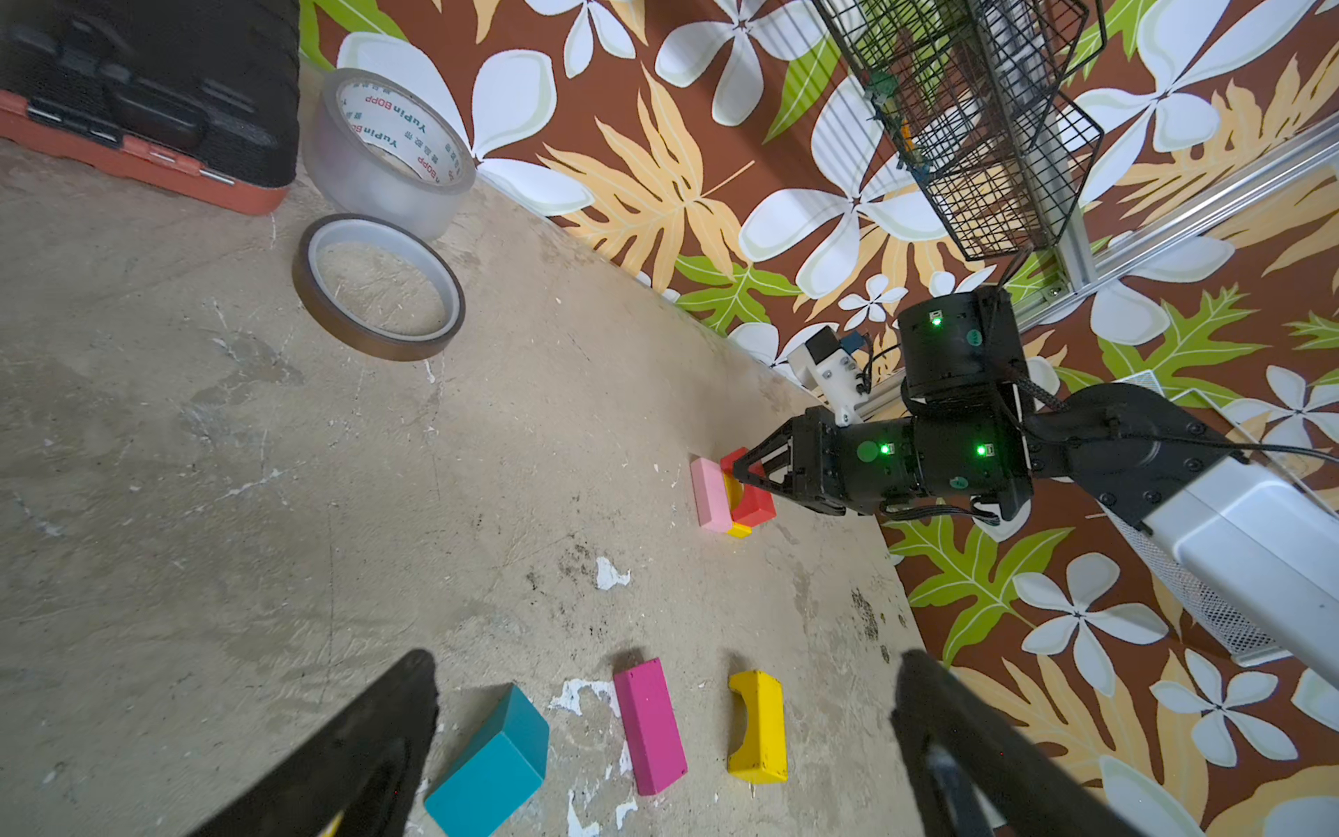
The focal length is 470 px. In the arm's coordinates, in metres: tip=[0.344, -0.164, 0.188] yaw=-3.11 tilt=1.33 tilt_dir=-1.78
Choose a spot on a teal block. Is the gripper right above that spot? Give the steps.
Teal block: at (495, 777)
Going straight down, the gripper lands at: (356, 793)
Offset right in the picture ≈ 0.047 m
Offset up in the picture ≈ 0.007 m
Picture right, in the arm's axes = (cos(yaw), sin(yaw)) = (cos(-3.11), sin(-3.11)) = (-1.000, -0.032)
Picture up, in the arm's axes = (-sin(yaw), cos(yaw)) = (0.032, -1.000)
Move = offset right × picture right + offset up × picture up = 0.047 × (-1.000, -0.032) + 0.007 × (0.032, -1.000) = (-0.047, -0.009) m
New position = tip + move = (0.344, -0.164) + (-0.047, -0.009) = (0.297, -0.173) m
Distance to move = √((-0.047)² + (-0.009)²) = 0.048 m
Lined up (within 0.02 m)? 0.048 ≥ 0.02, so no
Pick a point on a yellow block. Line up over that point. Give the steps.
Yellow block: at (755, 765)
Going straight down, the gripper lands at: (356, 793)
Offset right in the picture ≈ 0.223 m
Offset up in the picture ≈ 0.027 m
Picture right, in the arm's axes = (cos(yaw), sin(yaw)) = (cos(-3.11), sin(-3.11)) = (-1.000, -0.032)
Picture up, in the arm's axes = (-sin(yaw), cos(yaw)) = (0.032, -1.000)
Move = offset right × picture right + offset up × picture up = 0.223 × (-1.000, -0.032) + 0.027 × (0.032, -1.000) = (-0.222, -0.034) m
New position = tip + move = (0.344, -0.164) + (-0.222, -0.034) = (0.122, -0.198) m
Distance to move = √((-0.222)² + (-0.034)²) = 0.225 m
Already lined up (within 0.02 m)? 0.225 ≥ 0.02, so no
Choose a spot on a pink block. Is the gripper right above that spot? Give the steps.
Pink block: at (639, 684)
Going straight down, the gripper lands at: (356, 793)
Offset right in the picture ≈ 0.131 m
Offset up in the picture ≈ 0.057 m
Picture right, in the arm's axes = (cos(yaw), sin(yaw)) = (cos(-3.11), sin(-3.11)) = (-1.000, -0.032)
Picture up, in the arm's axes = (-sin(yaw), cos(yaw)) = (0.032, -1.000)
Move = offset right × picture right + offset up × picture up = 0.131 × (-1.000, -0.032) + 0.057 × (0.032, -1.000) = (-0.129, -0.061) m
New position = tip + move = (0.344, -0.164) + (-0.129, -0.061) = (0.215, -0.225) m
Distance to move = √((-0.129)² + (-0.061)²) = 0.143 m
Lined up (within 0.02 m)? 0.143 ≥ 0.02, so no
